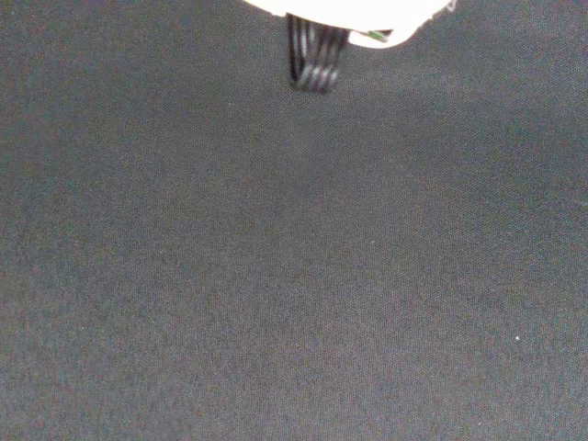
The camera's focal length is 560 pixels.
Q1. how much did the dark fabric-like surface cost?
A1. Can't tell from a photo.

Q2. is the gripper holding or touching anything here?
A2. I can't see any gripper clearly holding or touching an object.

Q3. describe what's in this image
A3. A plain dark grey, fabric-like surface fills most of the view, with a white object at the top edge and a loop of black cables hanging below it.

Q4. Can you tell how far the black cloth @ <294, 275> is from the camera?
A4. 23.1 cm

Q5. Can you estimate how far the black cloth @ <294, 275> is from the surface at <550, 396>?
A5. 11.8 cm

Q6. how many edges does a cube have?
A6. A cube has 12 edges.

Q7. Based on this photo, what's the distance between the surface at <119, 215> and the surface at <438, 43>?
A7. 14.5 cm

